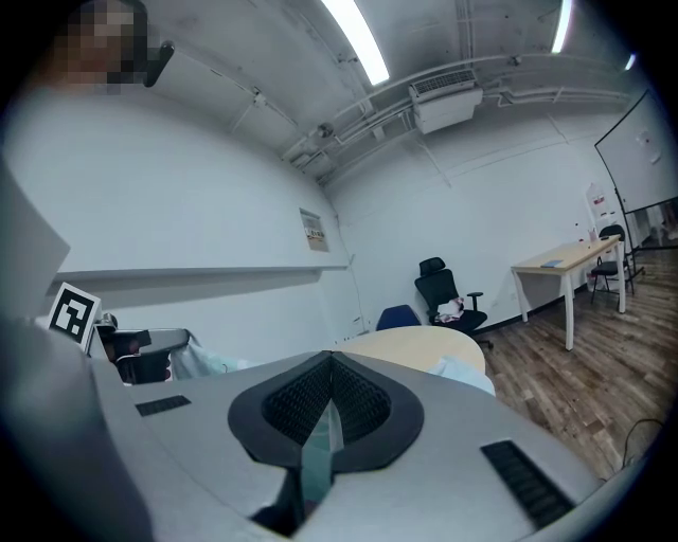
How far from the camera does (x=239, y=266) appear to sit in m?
0.957

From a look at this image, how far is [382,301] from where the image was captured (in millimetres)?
2192

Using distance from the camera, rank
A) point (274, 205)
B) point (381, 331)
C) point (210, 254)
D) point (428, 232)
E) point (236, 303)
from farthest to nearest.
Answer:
point (428, 232) > point (274, 205) > point (381, 331) > point (236, 303) > point (210, 254)

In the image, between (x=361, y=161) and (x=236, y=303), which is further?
(x=361, y=161)

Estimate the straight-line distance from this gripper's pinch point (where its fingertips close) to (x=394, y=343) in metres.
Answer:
0.887

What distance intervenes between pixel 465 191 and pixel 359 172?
1.540 m

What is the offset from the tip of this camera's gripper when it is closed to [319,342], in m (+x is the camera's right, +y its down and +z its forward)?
(-0.164, 0.669, 1.461)

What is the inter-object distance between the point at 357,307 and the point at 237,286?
1.643 m

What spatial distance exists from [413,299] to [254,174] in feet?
7.594

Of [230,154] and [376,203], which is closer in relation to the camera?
[230,154]

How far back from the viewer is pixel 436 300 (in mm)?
1716

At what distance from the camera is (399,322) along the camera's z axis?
53.75 inches

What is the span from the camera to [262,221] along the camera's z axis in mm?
1227

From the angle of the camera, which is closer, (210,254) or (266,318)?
(210,254)

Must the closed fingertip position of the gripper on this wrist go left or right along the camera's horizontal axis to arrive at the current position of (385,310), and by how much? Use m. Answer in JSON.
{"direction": "right", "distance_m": 0.505}

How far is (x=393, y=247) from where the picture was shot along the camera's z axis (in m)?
2.110

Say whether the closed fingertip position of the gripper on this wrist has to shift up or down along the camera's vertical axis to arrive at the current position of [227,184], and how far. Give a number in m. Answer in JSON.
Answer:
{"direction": "up", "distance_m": 0.720}

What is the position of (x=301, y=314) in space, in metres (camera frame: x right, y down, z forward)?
(-0.331, 0.409, 1.490)

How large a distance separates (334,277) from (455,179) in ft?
6.851

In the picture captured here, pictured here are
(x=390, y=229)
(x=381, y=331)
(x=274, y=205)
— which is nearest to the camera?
(x=381, y=331)

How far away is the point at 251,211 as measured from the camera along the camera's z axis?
1.156 m

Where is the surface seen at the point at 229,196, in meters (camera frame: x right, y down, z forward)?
(-0.790, -0.562, 1.001)

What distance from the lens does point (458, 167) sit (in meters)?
1.619

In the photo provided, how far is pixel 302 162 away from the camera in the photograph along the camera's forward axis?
1.939 m

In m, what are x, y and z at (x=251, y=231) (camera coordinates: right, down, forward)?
(-0.635, -0.308, 1.112)

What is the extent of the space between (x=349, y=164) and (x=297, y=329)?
2.395 meters

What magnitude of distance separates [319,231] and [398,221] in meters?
1.083
